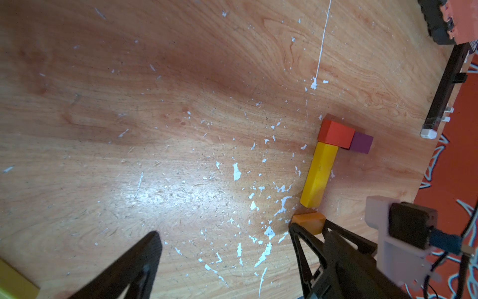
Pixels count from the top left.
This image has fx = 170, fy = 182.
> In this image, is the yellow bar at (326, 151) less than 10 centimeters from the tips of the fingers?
no
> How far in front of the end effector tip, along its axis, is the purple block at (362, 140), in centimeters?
around 17.7 centimeters
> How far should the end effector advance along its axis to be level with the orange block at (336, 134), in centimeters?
around 15.0 centimeters
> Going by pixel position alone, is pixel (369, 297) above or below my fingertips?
below
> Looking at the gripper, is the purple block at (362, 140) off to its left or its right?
right
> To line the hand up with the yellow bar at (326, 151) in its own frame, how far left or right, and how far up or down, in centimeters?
11.7 centimeters to the right / 2.4 centimeters down
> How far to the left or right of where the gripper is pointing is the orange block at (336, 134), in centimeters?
13.1 centimeters to the right
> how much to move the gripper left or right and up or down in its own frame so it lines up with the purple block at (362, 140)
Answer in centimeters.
19.2 centimeters to the right / 2.6 centimeters down
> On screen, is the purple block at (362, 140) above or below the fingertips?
above
